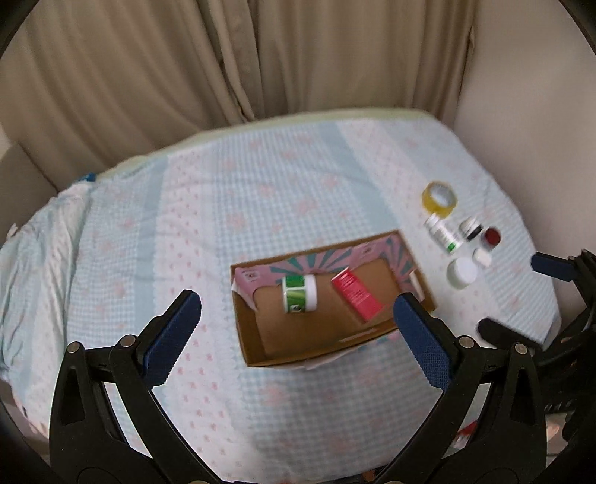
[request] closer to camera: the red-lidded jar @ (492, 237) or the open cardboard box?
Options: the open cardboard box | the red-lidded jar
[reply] the open cardboard box
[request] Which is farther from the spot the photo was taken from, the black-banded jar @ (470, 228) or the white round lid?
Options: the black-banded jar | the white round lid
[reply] the black-banded jar
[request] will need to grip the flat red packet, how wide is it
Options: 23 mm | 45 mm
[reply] 45 mm
